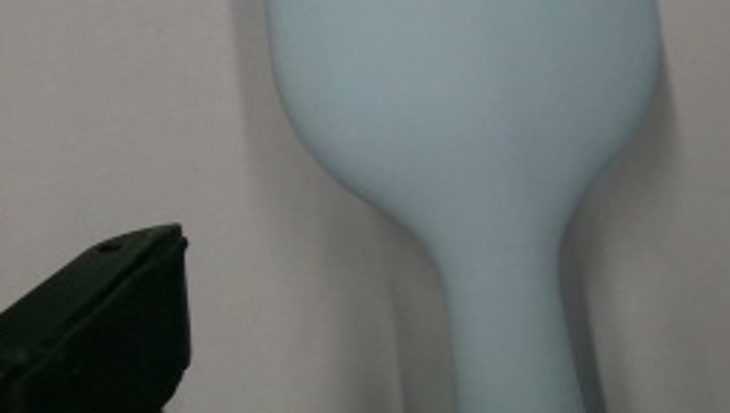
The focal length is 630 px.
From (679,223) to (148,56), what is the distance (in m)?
0.13

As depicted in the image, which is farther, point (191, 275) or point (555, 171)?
point (191, 275)

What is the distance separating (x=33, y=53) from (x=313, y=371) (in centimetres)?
10.4

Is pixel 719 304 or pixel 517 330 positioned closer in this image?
pixel 517 330

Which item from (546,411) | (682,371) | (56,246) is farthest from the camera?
(56,246)

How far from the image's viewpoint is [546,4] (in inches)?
4.13

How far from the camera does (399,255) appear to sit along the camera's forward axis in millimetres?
138

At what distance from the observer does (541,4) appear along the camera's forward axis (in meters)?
0.10

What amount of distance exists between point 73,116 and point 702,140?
0.15 m

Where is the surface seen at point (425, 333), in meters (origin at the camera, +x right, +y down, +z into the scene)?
(0.013, 0.027, 0.134)

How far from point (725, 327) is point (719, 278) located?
1.0 centimetres

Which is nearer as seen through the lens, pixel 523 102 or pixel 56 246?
pixel 523 102

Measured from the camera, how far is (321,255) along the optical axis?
140 mm

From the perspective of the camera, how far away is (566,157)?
10.4cm

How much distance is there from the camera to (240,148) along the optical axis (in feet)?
0.48

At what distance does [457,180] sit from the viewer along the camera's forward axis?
105mm

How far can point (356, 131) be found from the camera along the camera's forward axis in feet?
0.35

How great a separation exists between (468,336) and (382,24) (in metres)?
0.06

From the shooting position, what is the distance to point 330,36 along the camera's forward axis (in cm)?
10.9

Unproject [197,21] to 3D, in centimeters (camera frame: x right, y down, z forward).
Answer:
(-4.0, -4.5, 15.5)

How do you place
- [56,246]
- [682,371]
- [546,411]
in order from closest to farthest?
[546,411]
[682,371]
[56,246]

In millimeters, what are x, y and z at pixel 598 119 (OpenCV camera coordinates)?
(40, -15, 105)
